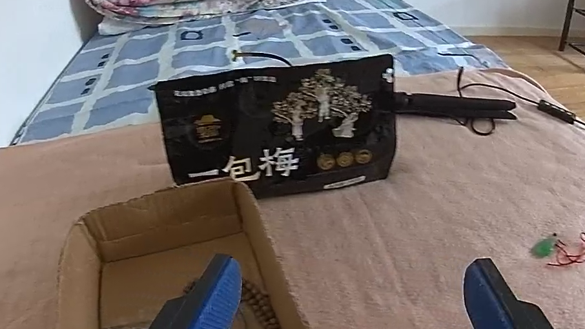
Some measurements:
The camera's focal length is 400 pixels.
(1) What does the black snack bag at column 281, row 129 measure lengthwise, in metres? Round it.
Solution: Somewhere around 0.23 metres.
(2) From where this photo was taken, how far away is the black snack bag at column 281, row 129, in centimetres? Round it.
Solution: Close to 39 centimetres.
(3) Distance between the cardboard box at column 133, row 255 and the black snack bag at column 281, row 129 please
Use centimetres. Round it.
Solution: Best guess: 19 centimetres.
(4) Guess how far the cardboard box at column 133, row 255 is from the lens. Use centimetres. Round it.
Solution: 33 centimetres, roughly.
